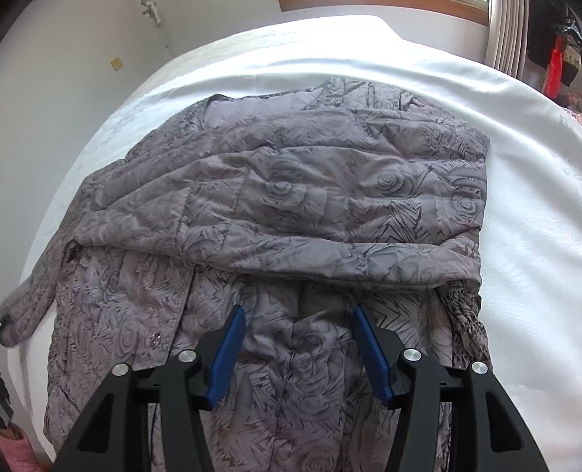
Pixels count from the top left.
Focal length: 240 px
**Question:** Between the large grey quilted jacket at (283, 215) and the point at (153, 147), what's closest to the camera? It may not be in the frame, in which case answer 'unknown'.
**Answer:** The large grey quilted jacket at (283, 215)

**Question:** I want the one farther from the camera, the point at (350, 120) or the point at (335, 105).
**Answer:** The point at (335, 105)

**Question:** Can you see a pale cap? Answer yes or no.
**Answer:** No

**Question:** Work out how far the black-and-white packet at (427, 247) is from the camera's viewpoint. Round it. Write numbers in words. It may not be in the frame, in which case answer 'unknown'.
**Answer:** unknown

